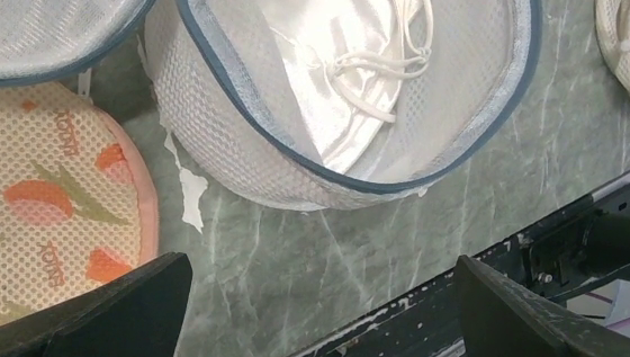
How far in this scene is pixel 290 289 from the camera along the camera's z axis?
0.325 metres

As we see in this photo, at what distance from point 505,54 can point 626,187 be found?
38.6 centimetres

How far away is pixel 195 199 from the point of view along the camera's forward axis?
292 millimetres

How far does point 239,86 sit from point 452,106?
11.1cm

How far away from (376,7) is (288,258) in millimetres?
164

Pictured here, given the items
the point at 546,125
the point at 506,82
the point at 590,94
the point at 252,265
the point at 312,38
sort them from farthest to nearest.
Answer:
the point at 590,94 > the point at 546,125 > the point at 252,265 > the point at 312,38 > the point at 506,82

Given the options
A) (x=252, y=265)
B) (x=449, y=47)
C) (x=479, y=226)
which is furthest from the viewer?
(x=479, y=226)

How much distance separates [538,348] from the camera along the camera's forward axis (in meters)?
0.082

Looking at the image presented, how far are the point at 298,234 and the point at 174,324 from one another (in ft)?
0.624

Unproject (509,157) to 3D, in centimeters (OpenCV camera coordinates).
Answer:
(17.1, -1.9, 42.1)

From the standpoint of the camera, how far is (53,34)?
0.202m

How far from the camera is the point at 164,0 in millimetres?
240

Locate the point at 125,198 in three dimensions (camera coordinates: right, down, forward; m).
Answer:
(-0.093, 0.010, 0.244)

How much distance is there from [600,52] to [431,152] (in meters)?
0.372

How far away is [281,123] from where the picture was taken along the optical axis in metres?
0.188

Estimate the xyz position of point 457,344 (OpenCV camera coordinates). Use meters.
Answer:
(0.120, 0.140, 0.396)

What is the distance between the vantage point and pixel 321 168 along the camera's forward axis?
0.173 m

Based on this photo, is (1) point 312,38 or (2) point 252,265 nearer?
(1) point 312,38

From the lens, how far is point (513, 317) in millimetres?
94

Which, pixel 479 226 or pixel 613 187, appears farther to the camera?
pixel 613 187

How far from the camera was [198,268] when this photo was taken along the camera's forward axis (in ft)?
0.965

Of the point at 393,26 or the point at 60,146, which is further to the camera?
the point at 393,26

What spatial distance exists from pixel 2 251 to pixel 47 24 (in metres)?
0.108
